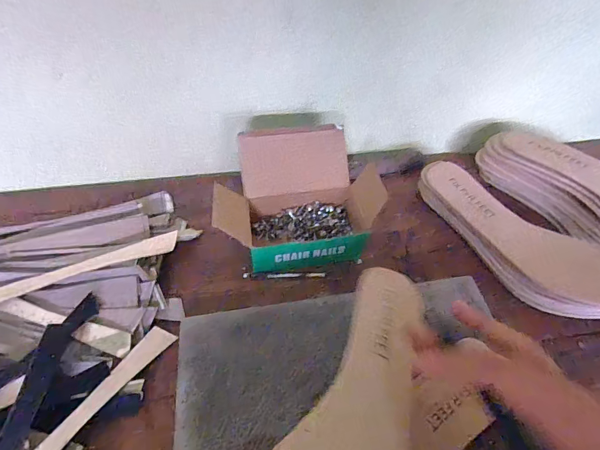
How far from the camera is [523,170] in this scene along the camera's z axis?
1.457ft

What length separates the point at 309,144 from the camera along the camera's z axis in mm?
414

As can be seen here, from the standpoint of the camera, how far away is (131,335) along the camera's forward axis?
0.337m

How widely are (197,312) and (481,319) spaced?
25.6 cm

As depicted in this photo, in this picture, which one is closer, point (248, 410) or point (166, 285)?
point (248, 410)

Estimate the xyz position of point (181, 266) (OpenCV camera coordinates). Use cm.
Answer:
(-12.8, 4.5, 40.5)

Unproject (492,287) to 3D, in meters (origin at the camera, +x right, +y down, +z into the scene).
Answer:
(0.206, 0.066, 0.401)

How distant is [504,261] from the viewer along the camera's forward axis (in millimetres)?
386

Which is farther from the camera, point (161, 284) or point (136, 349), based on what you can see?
point (161, 284)

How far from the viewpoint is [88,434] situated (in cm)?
29.1

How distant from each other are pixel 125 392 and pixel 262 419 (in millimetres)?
117

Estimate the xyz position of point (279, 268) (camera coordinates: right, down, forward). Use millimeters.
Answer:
(-22, 46, 395)

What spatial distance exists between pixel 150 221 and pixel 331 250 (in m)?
0.203

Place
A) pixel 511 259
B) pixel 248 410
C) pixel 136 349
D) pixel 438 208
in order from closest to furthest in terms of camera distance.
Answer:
pixel 248 410, pixel 136 349, pixel 511 259, pixel 438 208

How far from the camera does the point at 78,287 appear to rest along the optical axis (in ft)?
1.175

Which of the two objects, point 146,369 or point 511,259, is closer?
point 146,369

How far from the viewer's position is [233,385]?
1.026 feet

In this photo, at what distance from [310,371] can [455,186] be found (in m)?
0.269

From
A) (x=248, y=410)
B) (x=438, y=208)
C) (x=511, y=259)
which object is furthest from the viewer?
(x=438, y=208)

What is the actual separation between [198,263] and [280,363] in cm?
15.0

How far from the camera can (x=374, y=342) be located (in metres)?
0.278

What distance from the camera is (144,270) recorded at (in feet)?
1.197

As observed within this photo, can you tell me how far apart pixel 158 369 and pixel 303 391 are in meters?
0.129
